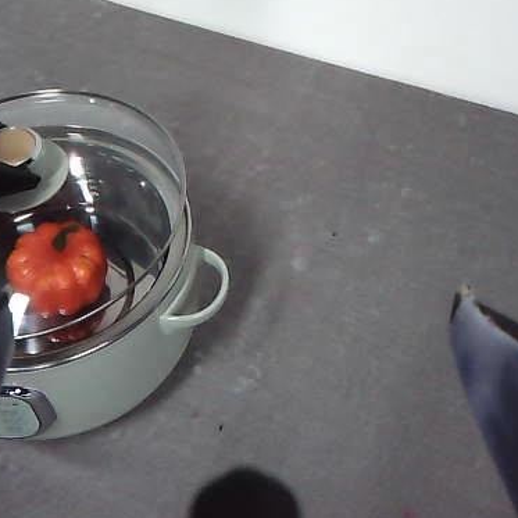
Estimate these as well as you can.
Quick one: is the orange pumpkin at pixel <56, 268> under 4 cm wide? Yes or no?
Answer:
No.
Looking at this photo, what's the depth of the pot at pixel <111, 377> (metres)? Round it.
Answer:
Around 0.45 m.
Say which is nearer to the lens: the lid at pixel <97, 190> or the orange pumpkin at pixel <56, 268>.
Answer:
The orange pumpkin.
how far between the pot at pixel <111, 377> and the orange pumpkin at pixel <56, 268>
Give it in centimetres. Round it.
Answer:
Around 10 cm.
